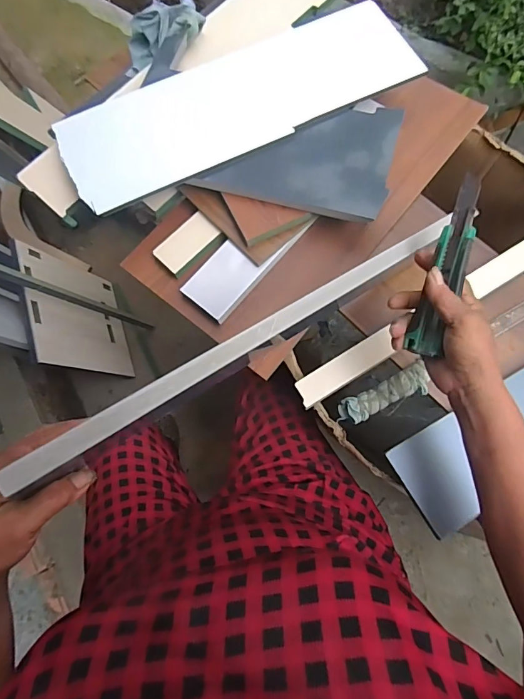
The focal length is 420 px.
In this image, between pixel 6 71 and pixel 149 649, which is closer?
pixel 149 649

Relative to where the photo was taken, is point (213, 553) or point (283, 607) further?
point (213, 553)

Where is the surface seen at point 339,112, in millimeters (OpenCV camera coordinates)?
(104, -319, 558)

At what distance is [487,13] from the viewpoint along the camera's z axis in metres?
1.20

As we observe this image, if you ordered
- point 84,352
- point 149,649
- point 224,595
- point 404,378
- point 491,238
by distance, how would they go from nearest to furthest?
point 149,649
point 224,595
point 404,378
point 491,238
point 84,352

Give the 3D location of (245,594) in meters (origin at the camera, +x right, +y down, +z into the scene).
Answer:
(-0.010, 0.146, 0.252)

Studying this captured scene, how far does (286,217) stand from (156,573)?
1.391 feet

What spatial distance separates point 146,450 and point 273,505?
0.796 feet

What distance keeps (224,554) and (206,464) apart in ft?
2.46

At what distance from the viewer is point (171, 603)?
0.838 feet

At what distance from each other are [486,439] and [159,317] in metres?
0.93

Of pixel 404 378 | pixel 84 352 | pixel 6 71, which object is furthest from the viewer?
pixel 6 71

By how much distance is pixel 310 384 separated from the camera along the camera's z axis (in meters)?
0.51

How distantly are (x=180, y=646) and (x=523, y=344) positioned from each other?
1.651 ft

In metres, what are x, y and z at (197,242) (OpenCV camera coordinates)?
(-0.089, -0.148, 0.574)

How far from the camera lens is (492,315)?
0.54 metres

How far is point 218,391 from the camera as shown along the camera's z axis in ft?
3.66

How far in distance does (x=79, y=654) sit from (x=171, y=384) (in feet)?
0.54

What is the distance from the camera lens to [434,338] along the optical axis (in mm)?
393

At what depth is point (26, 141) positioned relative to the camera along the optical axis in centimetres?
98.0

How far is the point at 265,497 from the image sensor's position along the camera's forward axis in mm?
457

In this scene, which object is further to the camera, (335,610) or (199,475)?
(199,475)

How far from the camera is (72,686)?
0.22 m
